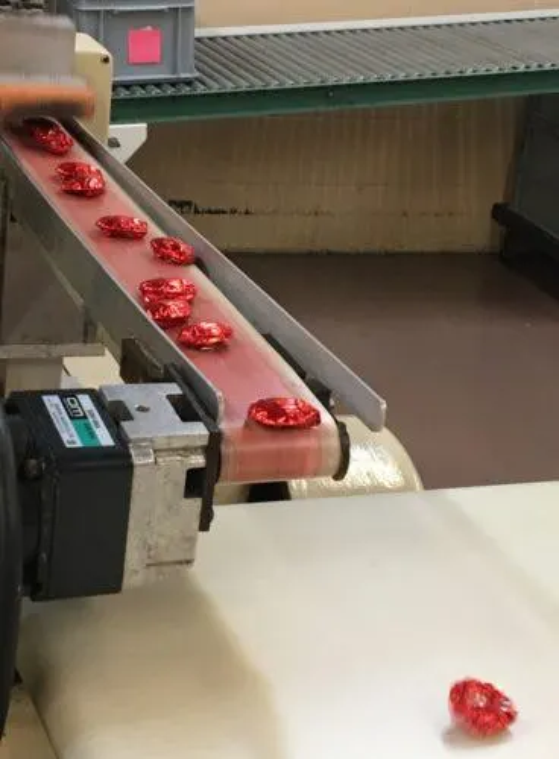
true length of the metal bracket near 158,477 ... 0.098 meters.
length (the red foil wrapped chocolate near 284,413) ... 0.038 meters.
